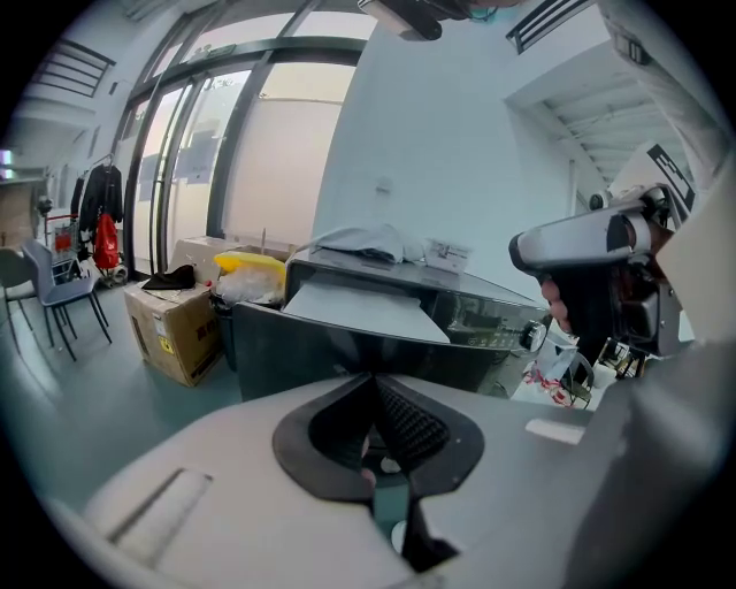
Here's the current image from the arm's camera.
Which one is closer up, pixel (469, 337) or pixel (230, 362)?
Pixel (469, 337) is closer to the camera.
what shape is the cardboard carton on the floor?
boxy, like a cuboid
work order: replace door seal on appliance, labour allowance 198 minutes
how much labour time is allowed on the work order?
198 minutes
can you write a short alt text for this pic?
a gripper's view of a dark appliance in a bright room with tall glass doors, chairs and a cardboard box.
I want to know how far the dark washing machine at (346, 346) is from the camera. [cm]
The camera is 11.5 centimetres from the dark washing machine at (346, 346).
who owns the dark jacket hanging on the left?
can't tell from the photo
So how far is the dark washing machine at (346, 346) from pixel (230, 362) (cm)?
That's roughly 112.2 centimetres.
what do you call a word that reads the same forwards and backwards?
it's called a palindrome, like 'level'.
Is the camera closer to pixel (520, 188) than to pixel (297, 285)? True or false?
false
